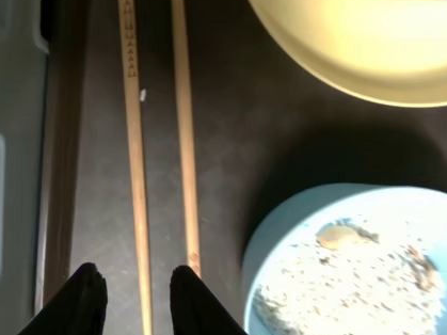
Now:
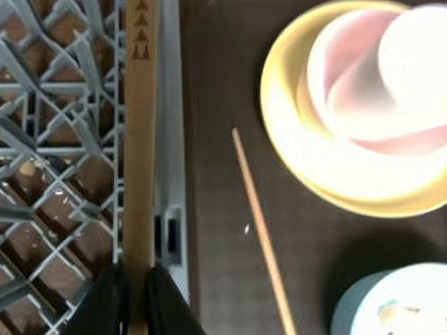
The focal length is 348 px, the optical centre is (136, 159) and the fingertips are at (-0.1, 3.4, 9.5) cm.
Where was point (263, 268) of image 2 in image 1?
[173, 153]
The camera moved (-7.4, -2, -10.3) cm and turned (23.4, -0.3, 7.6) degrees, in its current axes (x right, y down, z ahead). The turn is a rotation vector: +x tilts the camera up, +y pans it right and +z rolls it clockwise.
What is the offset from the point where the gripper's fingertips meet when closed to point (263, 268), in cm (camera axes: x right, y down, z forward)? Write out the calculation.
Same point in image 1: (173, 153)
Lens distortion: small
Without the rotation = (173, 153) rotated by (-23.4, 0.3, -7.6) degrees = (187, 296)
Parallax in x = 187 - 263 = -76 px
Pixels from centre = 187 - 136 = 51 px
Depth = (focal length * move right - pixels from centre * move ahead) / parallax = (348 * (-7.4) - 51 * (-10.3)) / (-76) = (-2575.2 - (-525.3)) / (-76) = -2049.9 / (-76) = 27.0 cm
Right of the camera = (x - centre x) * depth / focal length = (263 - 136) * 27.0 / 348 = 9.9 cm
Down from the camera = (y - centre y) * depth / focal length = (268 - 159) * 27.0 / 348 = 8.5 cm
From the fingertips = (right, down, depth) - fingertips = (9.9, 8.5, 27.0) - (-0.1, 3.4, 9.5) = (10.0, 5.1, 17.5) cm
Between the fingers? no
